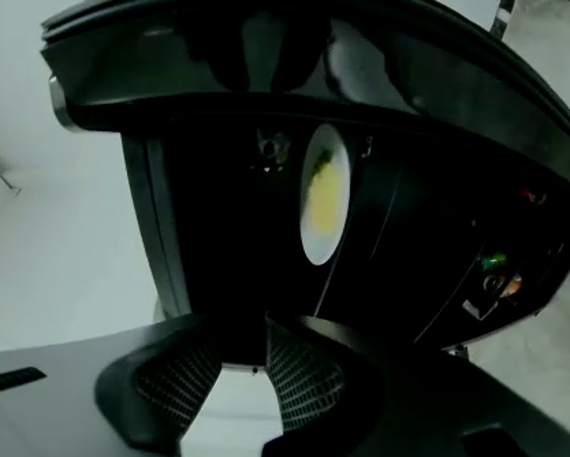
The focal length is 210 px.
depth check: the surface at (105, 211) vs the surface at (105, 326), which is farther the surface at (105, 211)
The surface at (88, 156) — depth? ~68.8 centimetres
The surface at (140, 266) vs the surface at (267, 387), which is nearer the lens? the surface at (267, 387)
does the camera sit more than 26 centimetres from the surface at (260, 383)
Yes or no? yes
Please give distance of the surface at (140, 266) from the surface at (260, 383). ~61.4 centimetres
Give me the depth of the surface at (130, 277). ~65.7 centimetres
